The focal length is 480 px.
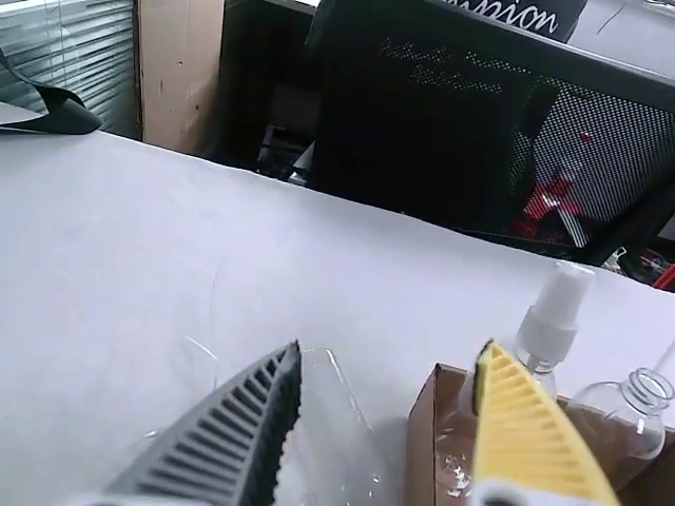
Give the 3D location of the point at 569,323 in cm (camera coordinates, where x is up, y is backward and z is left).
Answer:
(-3.3, -23.0, -11.1)

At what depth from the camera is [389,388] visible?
15.22 inches

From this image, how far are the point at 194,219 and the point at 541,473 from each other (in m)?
0.473

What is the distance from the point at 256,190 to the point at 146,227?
147 mm

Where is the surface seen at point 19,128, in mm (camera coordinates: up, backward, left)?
(153, -573, 384)

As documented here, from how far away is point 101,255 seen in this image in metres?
0.439

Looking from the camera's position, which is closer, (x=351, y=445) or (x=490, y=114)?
(x=351, y=445)

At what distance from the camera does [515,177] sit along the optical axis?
744 millimetres

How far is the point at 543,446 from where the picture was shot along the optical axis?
0.091m

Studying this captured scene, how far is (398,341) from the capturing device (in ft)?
1.417

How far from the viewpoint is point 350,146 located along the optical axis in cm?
77.0

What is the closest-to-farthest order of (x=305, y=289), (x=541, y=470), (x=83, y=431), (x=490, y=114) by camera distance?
(x=541, y=470), (x=83, y=431), (x=305, y=289), (x=490, y=114)

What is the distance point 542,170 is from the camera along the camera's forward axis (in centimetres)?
72.6

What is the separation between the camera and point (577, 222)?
30.47 inches

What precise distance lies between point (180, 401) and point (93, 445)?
5.9cm

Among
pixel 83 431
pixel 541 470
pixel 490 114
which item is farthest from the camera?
pixel 490 114

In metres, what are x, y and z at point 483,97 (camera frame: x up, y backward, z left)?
(0.220, -0.667, -0.202)

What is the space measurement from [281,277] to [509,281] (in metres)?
0.262

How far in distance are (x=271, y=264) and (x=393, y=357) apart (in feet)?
0.512

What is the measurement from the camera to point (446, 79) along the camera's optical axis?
661mm

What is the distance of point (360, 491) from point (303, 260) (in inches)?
9.53

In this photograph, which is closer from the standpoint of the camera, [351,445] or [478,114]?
[351,445]

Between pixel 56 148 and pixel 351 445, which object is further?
pixel 56 148
